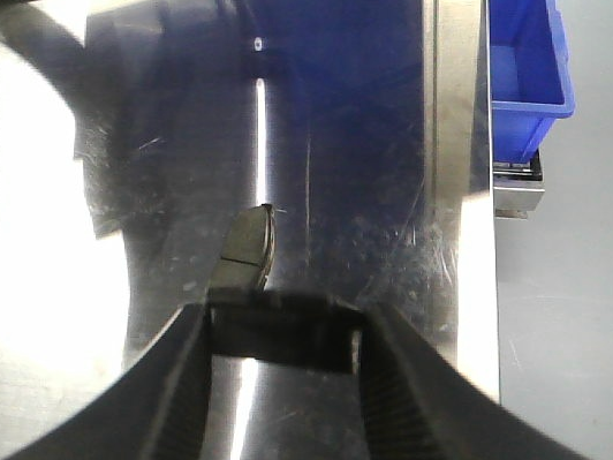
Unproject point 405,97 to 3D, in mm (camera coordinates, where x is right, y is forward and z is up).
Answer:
(82, 473, 110)

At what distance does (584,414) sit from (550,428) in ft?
0.238

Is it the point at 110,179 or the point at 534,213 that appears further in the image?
the point at 534,213

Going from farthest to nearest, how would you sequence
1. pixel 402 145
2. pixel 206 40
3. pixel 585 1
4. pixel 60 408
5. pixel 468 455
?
pixel 585 1 > pixel 206 40 > pixel 402 145 > pixel 60 408 > pixel 468 455

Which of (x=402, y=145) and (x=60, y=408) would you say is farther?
(x=402, y=145)

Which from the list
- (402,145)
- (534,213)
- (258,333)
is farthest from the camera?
(534,213)

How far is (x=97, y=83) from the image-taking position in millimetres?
549

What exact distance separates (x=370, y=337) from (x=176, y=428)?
4.1cm

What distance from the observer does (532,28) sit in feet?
4.009

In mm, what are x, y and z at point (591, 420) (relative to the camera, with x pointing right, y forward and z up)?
(549, 1148, -366)

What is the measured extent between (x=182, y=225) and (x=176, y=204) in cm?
2.2

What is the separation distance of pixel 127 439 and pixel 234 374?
31.8cm

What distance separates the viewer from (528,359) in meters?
1.222

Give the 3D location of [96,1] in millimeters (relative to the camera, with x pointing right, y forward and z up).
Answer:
(-233, 615, 253)

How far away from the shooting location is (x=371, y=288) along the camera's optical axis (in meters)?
0.391

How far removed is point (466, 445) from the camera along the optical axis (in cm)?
7.1

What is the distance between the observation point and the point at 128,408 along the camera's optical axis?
0.253 ft

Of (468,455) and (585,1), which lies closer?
(468,455)

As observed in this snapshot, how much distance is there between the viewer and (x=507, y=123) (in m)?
1.060

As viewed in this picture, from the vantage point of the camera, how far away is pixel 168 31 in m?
0.570

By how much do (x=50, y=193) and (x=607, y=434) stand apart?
110.5 centimetres

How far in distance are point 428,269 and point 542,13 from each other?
3.302 ft

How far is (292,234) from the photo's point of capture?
424mm
